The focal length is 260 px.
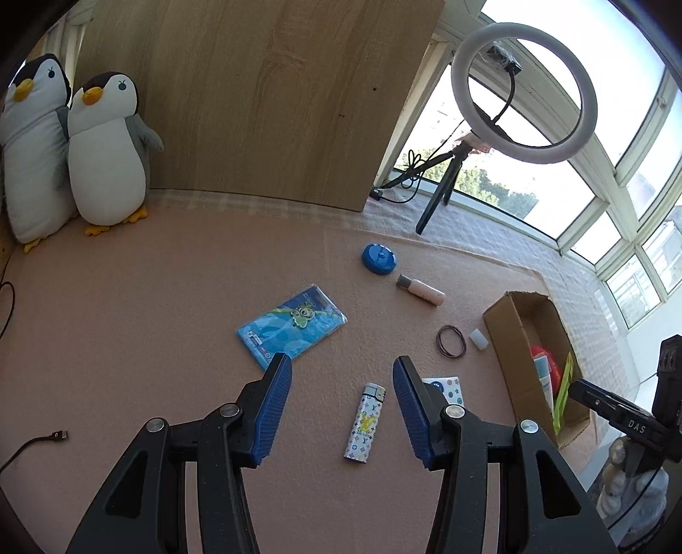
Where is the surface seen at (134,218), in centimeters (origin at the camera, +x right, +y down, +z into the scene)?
(-29.3, -10.2, 27.4)

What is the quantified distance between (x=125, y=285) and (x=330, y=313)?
251mm

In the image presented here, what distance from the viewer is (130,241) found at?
0.26 meters

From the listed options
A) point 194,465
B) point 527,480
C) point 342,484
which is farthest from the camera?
point 342,484

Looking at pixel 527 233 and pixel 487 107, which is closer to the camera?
pixel 487 107

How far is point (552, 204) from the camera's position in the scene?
26.70 inches

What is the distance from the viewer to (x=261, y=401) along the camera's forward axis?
8.3 cm

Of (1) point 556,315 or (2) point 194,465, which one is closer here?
(2) point 194,465

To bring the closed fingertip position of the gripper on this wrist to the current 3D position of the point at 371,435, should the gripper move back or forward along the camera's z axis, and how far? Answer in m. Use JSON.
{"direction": "forward", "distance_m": 0.094}

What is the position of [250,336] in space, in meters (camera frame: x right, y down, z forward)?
(-0.092, 0.045, 0.249)

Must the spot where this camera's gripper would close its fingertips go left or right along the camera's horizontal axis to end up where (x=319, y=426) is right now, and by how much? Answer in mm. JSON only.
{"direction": "left", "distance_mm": 21}

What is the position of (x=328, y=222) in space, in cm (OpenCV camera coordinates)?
(-2.2, -10.7, 40.2)

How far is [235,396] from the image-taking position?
216 mm

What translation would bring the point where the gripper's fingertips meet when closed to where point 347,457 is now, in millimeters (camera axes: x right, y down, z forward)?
(4, 118, 77)

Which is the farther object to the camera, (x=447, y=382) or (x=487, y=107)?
(x=487, y=107)

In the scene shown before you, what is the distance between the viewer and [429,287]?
1.176ft

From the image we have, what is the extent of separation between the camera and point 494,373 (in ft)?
1.09

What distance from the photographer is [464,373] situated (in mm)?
315

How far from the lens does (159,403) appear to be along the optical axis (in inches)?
7.19

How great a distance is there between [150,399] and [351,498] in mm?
208

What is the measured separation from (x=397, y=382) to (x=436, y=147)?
0.53 m

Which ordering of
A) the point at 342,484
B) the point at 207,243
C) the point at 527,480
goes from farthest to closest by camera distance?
the point at 207,243 > the point at 342,484 > the point at 527,480

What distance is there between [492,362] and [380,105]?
1.374 ft

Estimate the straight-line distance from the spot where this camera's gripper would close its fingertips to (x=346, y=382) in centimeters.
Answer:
14.3

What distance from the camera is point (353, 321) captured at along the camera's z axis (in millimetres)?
307

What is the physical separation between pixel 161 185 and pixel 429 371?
0.48m

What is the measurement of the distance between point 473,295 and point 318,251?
10.80 inches
